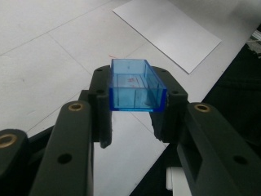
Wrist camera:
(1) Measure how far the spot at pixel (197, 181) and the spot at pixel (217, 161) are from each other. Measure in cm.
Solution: 1.9
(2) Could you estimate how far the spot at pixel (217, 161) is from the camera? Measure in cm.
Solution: 5.6
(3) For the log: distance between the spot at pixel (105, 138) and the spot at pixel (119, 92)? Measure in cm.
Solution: 2.5
